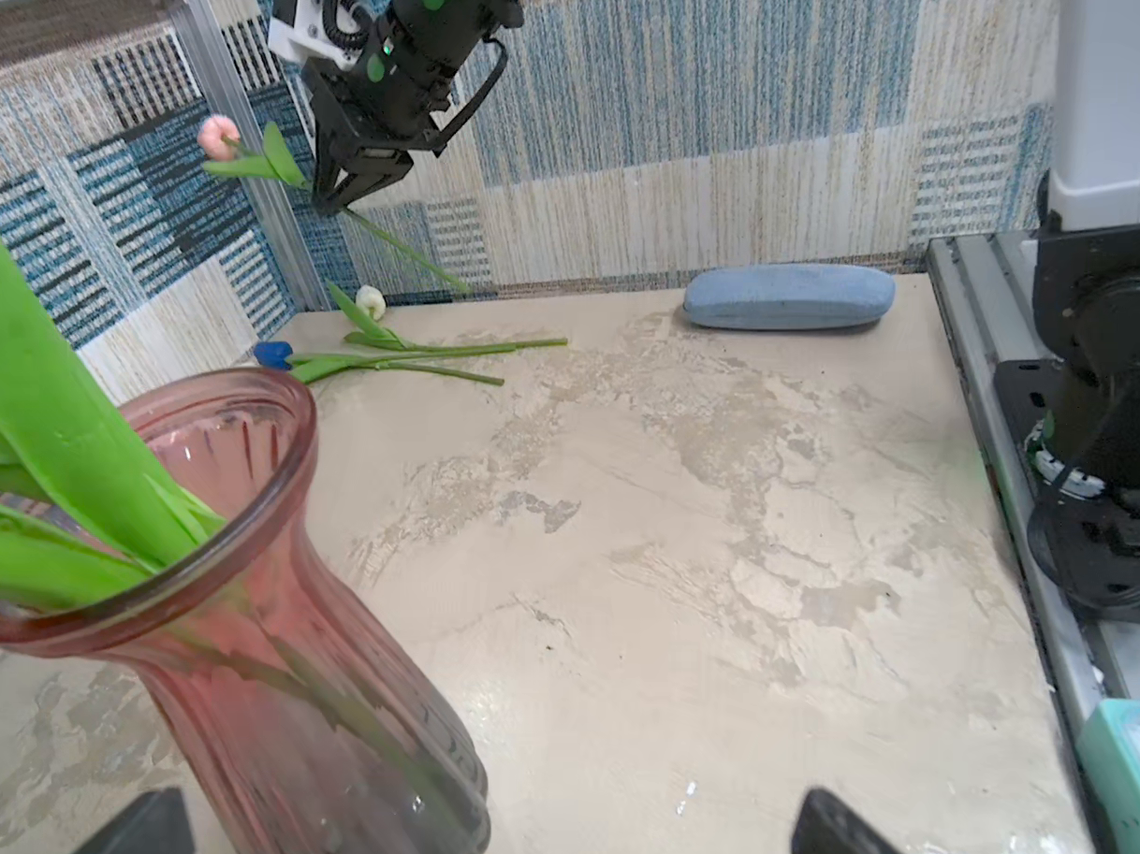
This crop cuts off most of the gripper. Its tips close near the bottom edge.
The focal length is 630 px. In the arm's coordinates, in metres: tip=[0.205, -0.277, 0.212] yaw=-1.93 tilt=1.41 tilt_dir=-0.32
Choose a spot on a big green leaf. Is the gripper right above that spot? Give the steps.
Big green leaf: at (60, 424)
Where the gripper would land: below the image
Error right in the image: about -0.087 m
Error up in the image: about 0.078 m
Image right, in the arm's axes = (cos(yaw), sin(yaw)) = (cos(-1.93), sin(-1.93)) = (-0.352, -0.936)
Image up, in the arm's axes = (-sin(yaw), cos(yaw)) = (0.936, -0.352)
Move = error right * image right + error up * image up = -0.087 * (-0.352, -0.936) + 0.078 * (0.936, -0.352) = (0.104, 0.054) m
Target = tip + move = (0.205, -0.277) + (0.104, 0.054) = (0.309, -0.223) m
Length of the move = sqrt(0.104^2 + 0.054^2) = 0.117 m
Lined up (within 0.02 m)? 0.117 >= 0.02, so no
